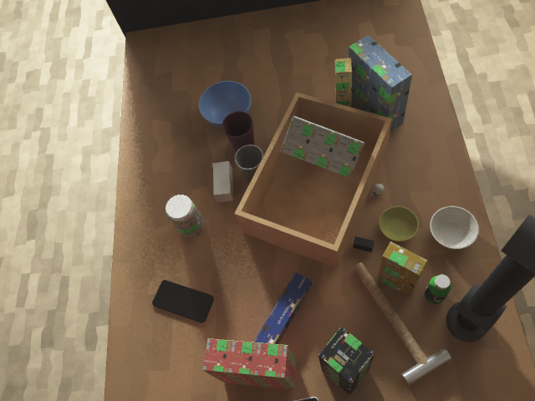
How far would I have to move to get from the phone at [183, 301] to the box at [250, 363] in a straight line? In m, please. Just the number. 0.33
Between the box at [250, 363] and the phone at [183, 301], which is nearer the lens? box
Report the depth value at the point at [81, 342]. In m, please. Just the number. 2.09
Which is more close to camera, the point at [496, 304] or the block at [363, 244]? point at [496, 304]
How far into the scene is the point at [376, 98], counting from the camera? In m, please. Just the number. 1.30
Please tell me the depth of the point at [338, 193] as seen from the camera. In m, please. Just the number. 1.32
